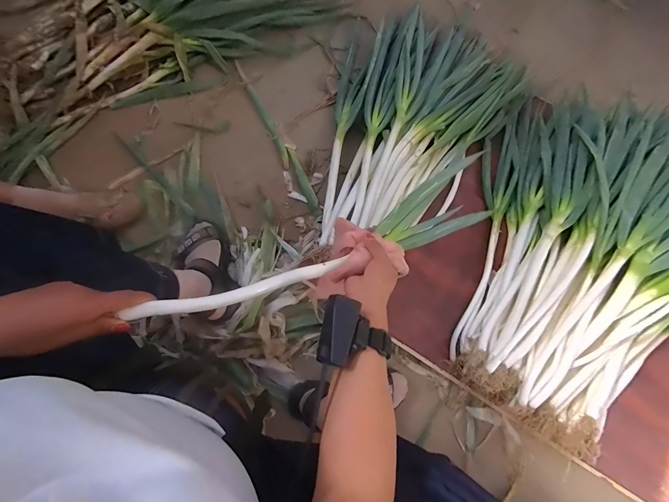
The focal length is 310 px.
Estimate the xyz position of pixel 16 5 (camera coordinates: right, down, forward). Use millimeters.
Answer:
(-987, -762, 963)

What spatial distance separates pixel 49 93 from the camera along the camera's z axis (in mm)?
771

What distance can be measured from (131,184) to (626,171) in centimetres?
110.8

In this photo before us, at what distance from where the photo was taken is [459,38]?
0.864 metres

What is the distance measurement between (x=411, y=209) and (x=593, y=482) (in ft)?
2.652

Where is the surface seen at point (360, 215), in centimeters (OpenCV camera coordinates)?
(5.5, -7.5, 65.9)

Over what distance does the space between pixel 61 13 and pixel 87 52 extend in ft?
0.450

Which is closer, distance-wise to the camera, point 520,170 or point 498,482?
point 498,482

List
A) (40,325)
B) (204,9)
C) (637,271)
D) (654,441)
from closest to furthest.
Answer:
(40,325)
(637,271)
(654,441)
(204,9)

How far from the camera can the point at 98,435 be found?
188mm

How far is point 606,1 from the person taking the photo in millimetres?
1034

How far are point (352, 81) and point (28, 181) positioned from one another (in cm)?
84.0

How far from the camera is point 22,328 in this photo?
268 millimetres

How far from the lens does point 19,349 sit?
0.879 feet

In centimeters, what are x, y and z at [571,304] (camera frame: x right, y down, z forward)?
(46.4, 10.5, 60.7)

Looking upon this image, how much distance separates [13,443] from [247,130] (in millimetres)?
742

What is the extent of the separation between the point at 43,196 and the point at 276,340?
0.563 m

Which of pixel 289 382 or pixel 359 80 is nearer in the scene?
pixel 289 382

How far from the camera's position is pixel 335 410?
30.3 centimetres

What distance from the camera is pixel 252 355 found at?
63.8 cm

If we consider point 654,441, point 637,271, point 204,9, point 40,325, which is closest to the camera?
point 40,325

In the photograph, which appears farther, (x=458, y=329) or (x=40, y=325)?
(x=458, y=329)

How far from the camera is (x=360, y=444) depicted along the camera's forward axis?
280 mm
